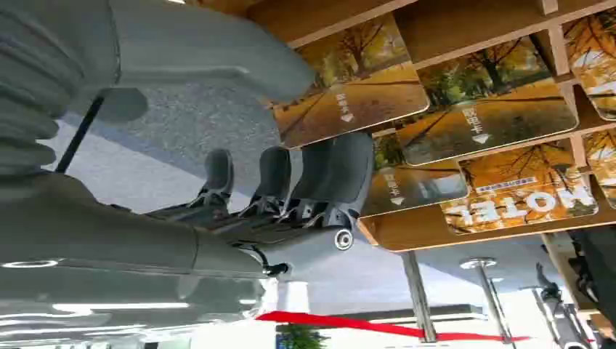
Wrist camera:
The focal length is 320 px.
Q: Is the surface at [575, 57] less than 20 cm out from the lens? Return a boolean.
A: true
